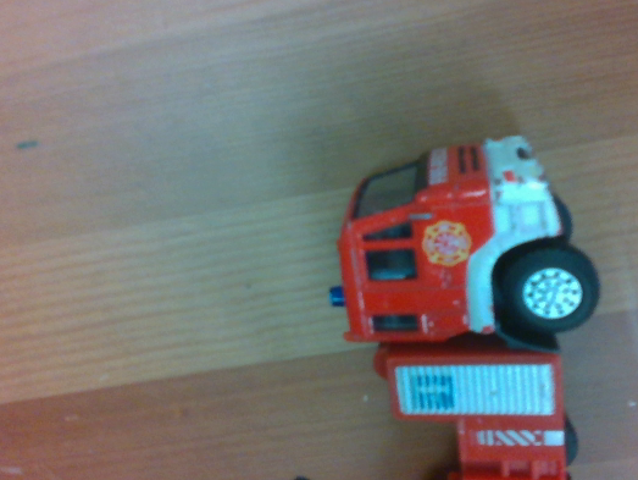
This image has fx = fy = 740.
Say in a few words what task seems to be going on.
Possibly approaching a toy to pick it up.
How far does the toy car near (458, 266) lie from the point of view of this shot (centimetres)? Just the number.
13.0
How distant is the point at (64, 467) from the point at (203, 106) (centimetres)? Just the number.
10.4
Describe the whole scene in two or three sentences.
A red and white toy fire truck sits on a wood-grain surface, appearing turned sideways in the frame. Its cab has dark windows, a yellow and red emblem and a small blue light, and the body behind it runs out of the bottom of the picture. The image is slightly blurry, and most of the left side is bare surface.
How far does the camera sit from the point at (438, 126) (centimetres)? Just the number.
15.8
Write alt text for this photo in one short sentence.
A worn toy fire truck, partly out of frame, on a wooden surface.
